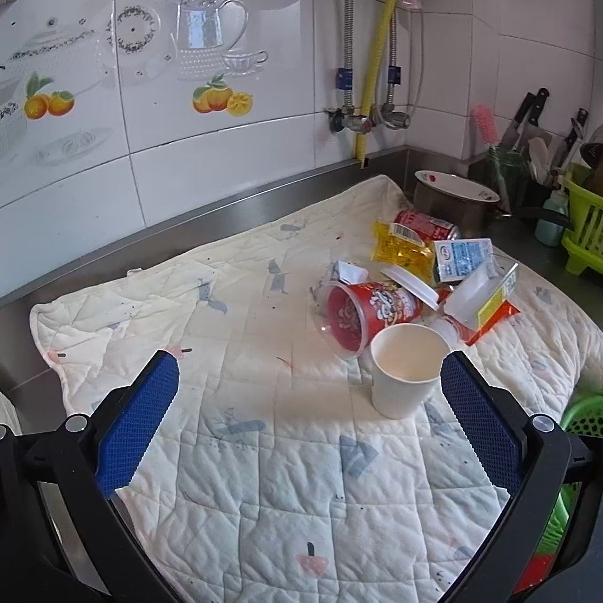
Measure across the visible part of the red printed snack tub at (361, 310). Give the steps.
Physical size ≈ 10.2 cm
Opposite edges: (329, 329), (398, 285)
Apparent size = √((398 − 329)² + (329 − 285)²) = 82 px
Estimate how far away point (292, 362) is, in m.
0.37
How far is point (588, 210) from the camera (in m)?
0.43
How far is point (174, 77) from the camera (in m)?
0.35
